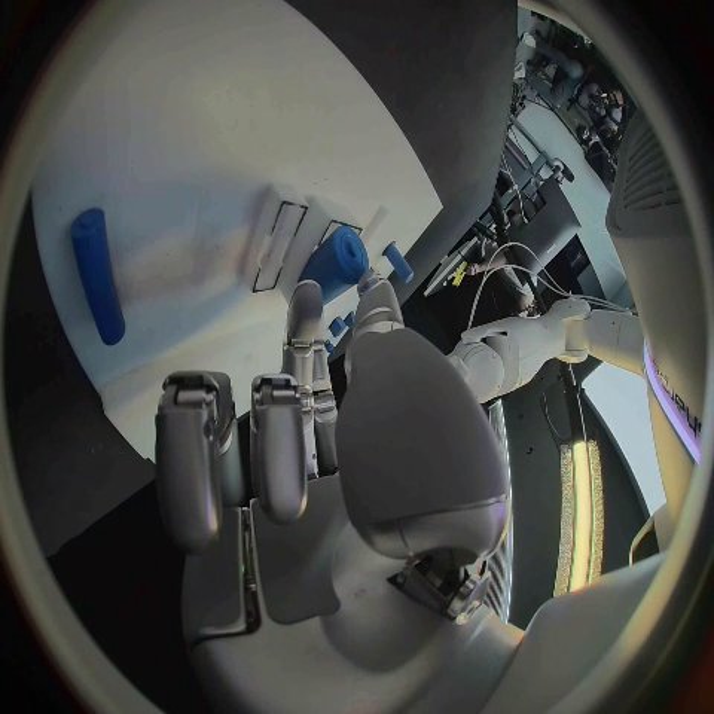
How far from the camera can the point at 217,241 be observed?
0.085m

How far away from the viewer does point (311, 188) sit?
0.338 feet

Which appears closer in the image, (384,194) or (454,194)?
(384,194)

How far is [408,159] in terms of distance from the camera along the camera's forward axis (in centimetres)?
13.4

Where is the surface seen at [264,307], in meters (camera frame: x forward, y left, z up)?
(0.160, 0.075, 0.034)

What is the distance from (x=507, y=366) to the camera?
0.971ft

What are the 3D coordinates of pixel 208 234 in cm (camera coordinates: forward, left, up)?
(7.8, 7.1, 4.9)

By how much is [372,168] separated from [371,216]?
45 millimetres

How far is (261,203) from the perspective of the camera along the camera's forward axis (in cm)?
8.8

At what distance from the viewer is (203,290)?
0.327 feet

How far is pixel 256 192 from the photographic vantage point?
8.2 centimetres

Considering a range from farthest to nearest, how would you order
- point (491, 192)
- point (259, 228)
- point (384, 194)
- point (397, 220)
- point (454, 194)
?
point (491, 192)
point (454, 194)
point (397, 220)
point (384, 194)
point (259, 228)

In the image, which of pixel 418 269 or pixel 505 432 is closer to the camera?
pixel 418 269

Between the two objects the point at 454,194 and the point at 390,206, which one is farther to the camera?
the point at 454,194

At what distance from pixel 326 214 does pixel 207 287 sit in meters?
0.081

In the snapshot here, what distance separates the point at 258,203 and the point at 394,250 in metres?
0.171

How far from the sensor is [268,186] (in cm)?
8.4

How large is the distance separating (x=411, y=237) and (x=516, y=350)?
0.253 m

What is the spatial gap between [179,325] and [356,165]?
14.3 centimetres

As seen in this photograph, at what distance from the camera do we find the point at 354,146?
0.317 ft

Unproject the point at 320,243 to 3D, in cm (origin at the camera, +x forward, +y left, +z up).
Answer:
(12.0, 2.0, 5.8)

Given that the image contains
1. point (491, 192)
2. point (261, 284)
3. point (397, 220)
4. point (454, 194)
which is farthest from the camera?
point (491, 192)

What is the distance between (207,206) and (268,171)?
0.032 m
